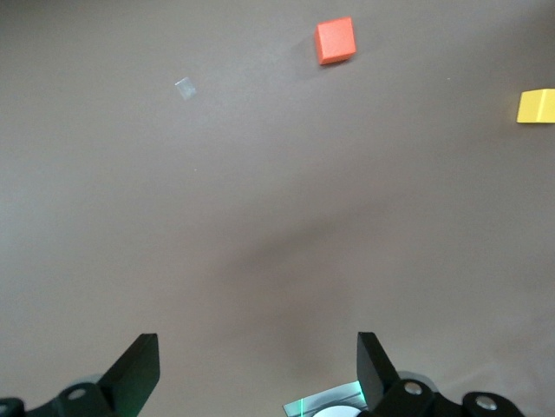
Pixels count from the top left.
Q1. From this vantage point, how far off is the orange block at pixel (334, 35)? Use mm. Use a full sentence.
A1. The orange block at pixel (334, 35) appears at a camera distance of 486 millimetres.

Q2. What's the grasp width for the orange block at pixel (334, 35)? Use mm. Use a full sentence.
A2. Measured across, the orange block at pixel (334, 35) comes to 55 millimetres.

